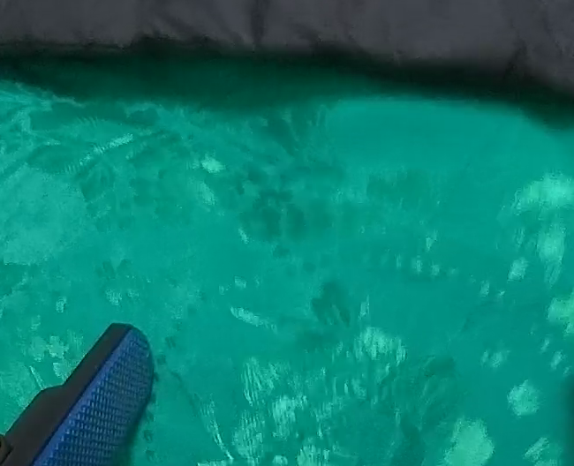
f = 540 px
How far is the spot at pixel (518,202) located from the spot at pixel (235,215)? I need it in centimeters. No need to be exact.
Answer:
8 cm or so.
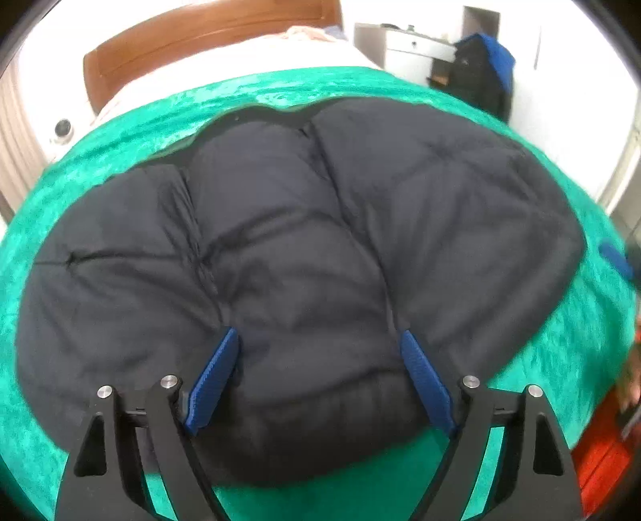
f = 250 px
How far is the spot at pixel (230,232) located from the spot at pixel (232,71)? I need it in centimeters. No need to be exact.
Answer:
122 cm or so.
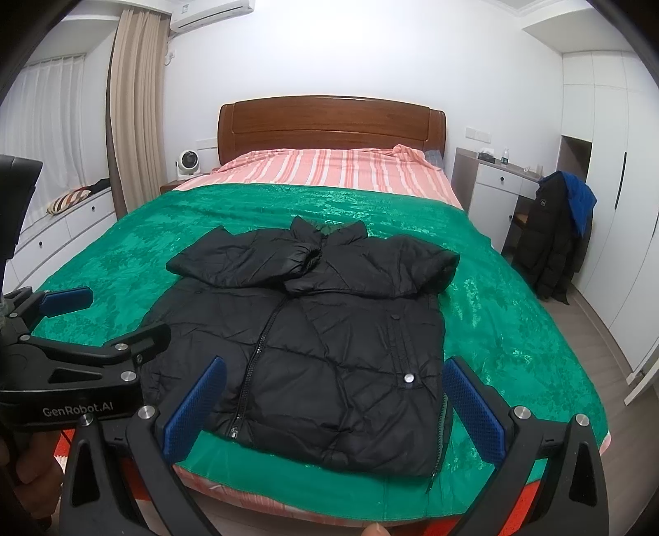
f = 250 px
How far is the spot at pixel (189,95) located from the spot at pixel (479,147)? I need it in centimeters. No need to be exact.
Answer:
263 cm or so.
